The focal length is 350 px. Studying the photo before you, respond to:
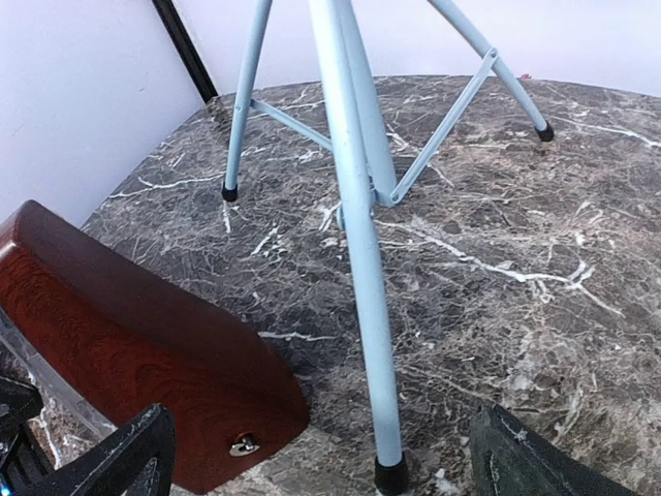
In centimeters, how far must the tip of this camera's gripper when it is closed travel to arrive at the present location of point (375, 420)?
8.0

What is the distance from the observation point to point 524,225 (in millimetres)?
269

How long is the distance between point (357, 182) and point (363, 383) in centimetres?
14.7

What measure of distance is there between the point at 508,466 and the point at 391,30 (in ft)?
1.989

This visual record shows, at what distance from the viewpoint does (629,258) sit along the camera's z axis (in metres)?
0.211

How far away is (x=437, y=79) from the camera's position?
0.493 meters

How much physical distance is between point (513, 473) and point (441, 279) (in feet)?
0.666

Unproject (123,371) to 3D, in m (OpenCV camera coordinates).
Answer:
(-0.084, 0.052, 0.128)

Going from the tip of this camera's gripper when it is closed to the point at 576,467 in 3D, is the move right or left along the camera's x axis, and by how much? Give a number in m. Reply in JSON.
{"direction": "right", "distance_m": 0.054}

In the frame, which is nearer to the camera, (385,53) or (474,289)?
(474,289)

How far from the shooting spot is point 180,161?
0.563 metres

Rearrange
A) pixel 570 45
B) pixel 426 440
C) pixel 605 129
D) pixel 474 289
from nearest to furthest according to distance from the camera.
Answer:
pixel 426 440 → pixel 474 289 → pixel 605 129 → pixel 570 45

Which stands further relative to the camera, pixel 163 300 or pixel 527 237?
pixel 527 237

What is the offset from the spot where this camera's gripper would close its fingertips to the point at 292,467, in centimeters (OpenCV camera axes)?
(-1.9, 9.0, 10.6)

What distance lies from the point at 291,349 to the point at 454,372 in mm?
121

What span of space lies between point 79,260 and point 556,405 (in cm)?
26.9

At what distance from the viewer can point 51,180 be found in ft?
1.681

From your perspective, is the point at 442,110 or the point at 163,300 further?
the point at 442,110

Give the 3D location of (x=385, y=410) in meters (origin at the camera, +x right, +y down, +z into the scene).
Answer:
(0.031, 0.078, 0.157)

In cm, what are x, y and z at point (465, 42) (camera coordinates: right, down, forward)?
(22.7, -32.4, 46.1)

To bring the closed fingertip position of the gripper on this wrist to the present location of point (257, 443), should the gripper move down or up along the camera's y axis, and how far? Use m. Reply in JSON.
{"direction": "down", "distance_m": 0.065}

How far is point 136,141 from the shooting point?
664 mm

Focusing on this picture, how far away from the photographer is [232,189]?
402 mm

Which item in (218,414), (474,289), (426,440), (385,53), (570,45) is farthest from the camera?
(385,53)

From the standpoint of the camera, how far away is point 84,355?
0.117 m

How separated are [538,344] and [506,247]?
89 millimetres

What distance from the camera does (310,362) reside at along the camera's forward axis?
250 mm
